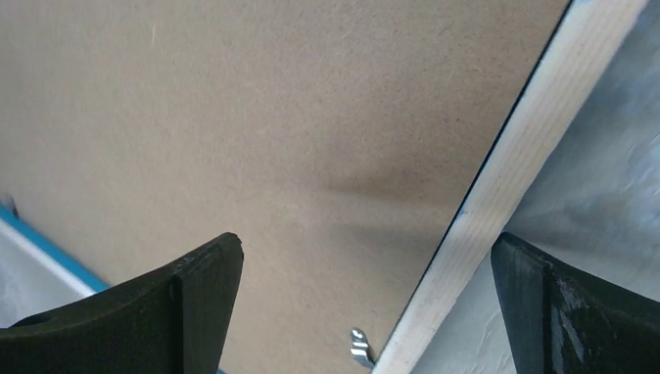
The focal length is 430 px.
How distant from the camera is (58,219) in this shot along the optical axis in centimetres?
33.3

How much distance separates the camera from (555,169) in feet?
0.429

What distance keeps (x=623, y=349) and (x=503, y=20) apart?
0.093m

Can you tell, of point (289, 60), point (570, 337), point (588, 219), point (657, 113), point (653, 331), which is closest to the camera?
point (653, 331)

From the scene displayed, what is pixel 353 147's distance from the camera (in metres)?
0.165

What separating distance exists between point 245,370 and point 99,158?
16.0 cm

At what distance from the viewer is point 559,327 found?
0.092 m

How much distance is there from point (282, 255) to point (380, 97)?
9.9cm

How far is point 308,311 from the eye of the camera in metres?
0.219

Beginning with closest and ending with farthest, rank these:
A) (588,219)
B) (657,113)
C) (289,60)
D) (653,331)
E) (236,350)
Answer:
(653,331) → (657,113) → (588,219) → (289,60) → (236,350)

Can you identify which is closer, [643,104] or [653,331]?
[653,331]

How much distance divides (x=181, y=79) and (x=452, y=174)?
0.132m

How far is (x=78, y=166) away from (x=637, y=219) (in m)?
0.302

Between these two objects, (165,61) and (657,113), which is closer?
(657,113)

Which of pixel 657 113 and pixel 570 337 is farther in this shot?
pixel 657 113

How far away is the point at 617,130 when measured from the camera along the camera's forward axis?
0.117m

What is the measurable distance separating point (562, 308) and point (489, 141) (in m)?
0.061

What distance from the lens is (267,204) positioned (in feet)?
0.668

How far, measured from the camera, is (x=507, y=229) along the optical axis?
148mm

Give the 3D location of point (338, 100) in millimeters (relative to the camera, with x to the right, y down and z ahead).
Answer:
(3, -32, 161)

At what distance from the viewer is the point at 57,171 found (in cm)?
30.2

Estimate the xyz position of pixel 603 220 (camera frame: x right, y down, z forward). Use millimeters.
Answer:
(88, 11, 128)

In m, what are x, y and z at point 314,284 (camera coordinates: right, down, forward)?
(-0.007, 0.048, 0.208)
